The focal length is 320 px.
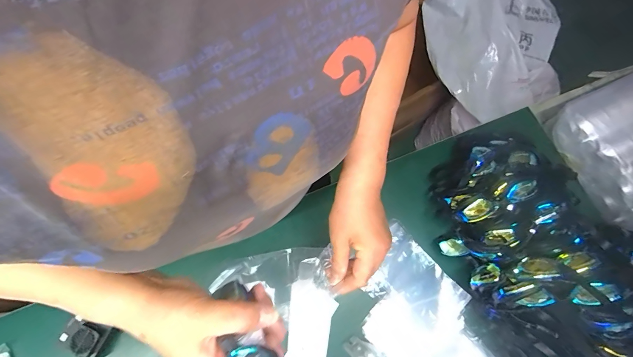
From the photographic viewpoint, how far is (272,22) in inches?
6.32

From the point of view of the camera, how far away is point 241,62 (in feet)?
0.539

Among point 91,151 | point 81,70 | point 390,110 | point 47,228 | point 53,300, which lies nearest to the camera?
point 81,70

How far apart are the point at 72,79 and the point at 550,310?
0.650 meters

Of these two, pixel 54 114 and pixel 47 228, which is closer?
pixel 54 114

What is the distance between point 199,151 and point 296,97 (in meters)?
0.067

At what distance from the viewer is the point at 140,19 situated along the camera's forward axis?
130mm

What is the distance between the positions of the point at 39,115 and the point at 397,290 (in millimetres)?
568

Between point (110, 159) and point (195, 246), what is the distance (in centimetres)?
12.2

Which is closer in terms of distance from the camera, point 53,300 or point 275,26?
point 275,26

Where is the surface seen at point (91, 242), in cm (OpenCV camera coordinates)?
(-14.1, 4.0, 19.8)

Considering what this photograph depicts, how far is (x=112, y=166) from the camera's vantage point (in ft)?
0.545

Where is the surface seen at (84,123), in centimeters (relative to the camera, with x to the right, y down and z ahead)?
(-10.7, -2.5, 14.6)

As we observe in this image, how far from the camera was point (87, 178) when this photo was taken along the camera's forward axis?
0.545 feet

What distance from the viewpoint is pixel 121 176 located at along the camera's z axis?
0.566 feet

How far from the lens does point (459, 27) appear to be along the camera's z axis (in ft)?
3.204

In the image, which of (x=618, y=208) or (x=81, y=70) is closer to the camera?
(x=81, y=70)

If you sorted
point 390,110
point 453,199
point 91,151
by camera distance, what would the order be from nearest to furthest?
point 91,151 < point 390,110 < point 453,199

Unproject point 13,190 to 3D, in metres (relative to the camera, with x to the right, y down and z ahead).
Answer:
(-0.149, 0.006, 0.155)

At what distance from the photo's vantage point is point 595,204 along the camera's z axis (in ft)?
2.196

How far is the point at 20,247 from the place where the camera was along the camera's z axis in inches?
7.28

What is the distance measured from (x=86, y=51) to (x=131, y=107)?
1.12 inches

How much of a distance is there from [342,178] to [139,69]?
0.908 feet
